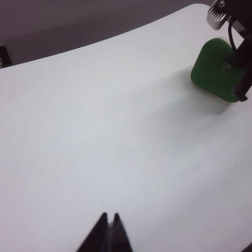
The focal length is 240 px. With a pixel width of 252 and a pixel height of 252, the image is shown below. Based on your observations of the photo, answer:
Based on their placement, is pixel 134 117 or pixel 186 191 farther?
pixel 134 117

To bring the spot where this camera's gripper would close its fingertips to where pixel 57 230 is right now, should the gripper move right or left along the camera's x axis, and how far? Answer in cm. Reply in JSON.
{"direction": "left", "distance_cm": 8.5}

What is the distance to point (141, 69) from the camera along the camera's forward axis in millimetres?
471

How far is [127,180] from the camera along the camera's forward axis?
36.3cm

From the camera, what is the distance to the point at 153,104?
436 mm

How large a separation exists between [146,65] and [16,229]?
355mm

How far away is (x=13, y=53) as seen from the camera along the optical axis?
2.736 ft

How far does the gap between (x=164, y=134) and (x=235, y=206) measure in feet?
0.519

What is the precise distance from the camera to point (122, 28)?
97.1 centimetres

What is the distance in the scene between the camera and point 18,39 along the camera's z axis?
0.796m

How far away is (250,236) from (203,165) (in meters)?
0.122

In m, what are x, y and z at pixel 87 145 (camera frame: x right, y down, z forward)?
(-0.062, 0.031, 0.382)

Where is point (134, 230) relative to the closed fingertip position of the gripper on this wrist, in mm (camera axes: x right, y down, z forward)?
(19, 107, 237)

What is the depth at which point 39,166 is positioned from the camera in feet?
1.171

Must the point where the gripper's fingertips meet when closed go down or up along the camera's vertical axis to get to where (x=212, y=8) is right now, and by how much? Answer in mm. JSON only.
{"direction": "up", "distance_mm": 197}

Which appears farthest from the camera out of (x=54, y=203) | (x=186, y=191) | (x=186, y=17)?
(x=186, y=17)

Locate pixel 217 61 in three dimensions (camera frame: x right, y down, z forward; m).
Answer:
(0.153, -0.108, 0.398)

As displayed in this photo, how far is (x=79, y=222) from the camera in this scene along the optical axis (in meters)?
0.328

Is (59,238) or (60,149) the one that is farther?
(60,149)

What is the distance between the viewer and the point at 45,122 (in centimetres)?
39.2

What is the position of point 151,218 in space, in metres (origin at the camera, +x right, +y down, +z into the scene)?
(0.037, 0.133, 0.342)

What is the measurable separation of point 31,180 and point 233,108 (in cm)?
37.8

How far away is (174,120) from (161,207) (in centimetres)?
15.4

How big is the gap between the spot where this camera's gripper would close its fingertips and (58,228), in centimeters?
26.1

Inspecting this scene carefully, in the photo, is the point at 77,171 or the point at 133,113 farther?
the point at 133,113

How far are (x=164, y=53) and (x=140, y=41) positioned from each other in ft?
0.186

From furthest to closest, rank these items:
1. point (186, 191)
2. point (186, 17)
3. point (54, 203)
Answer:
point (186, 17)
point (186, 191)
point (54, 203)
